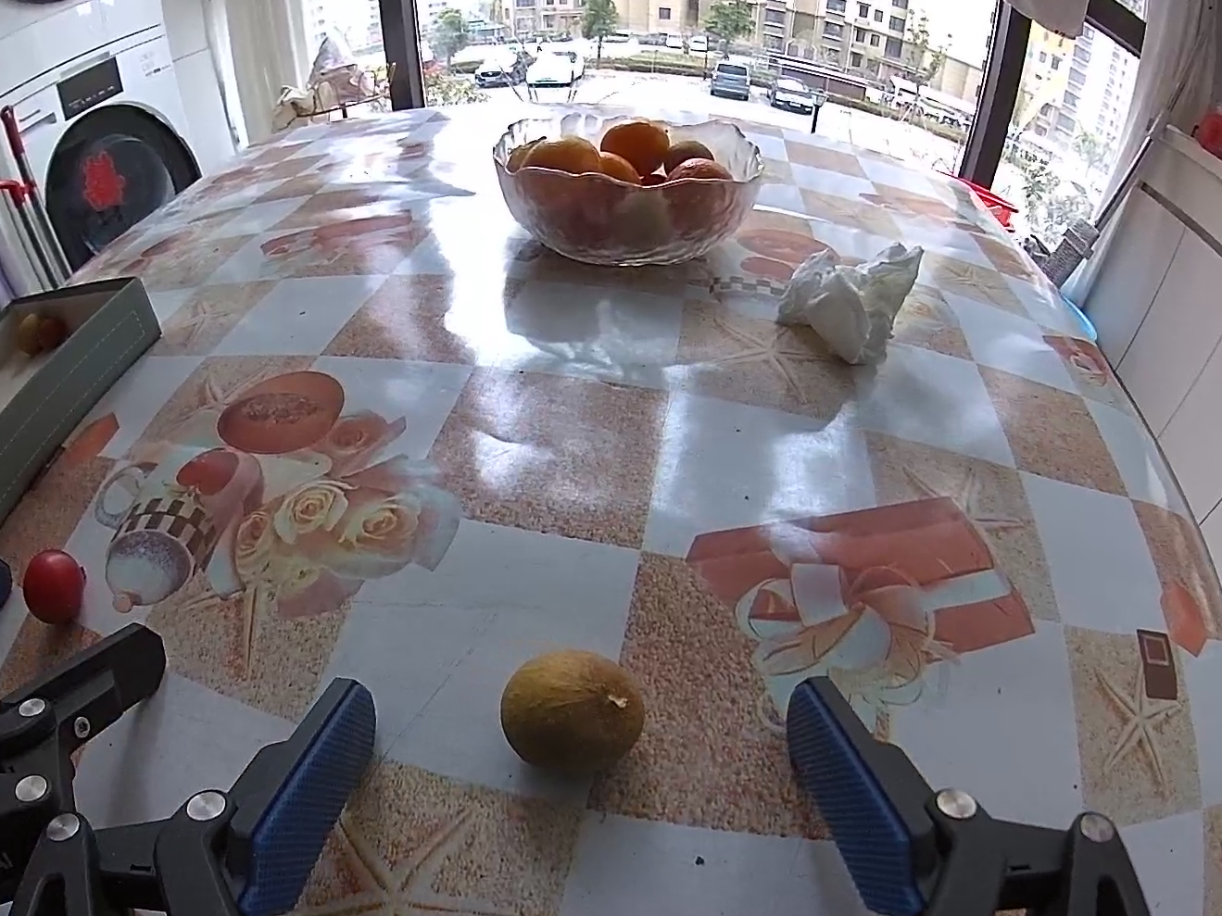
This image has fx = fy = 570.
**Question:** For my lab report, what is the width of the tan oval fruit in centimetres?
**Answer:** The span of the tan oval fruit from edge to edge is 2.7cm.

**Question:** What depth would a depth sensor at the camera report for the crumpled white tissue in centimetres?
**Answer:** From where the picture was taken, the crumpled white tissue is about 16.2cm away.

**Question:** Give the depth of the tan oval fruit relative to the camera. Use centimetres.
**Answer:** From the lens, the tan oval fruit is about 9.7cm away.

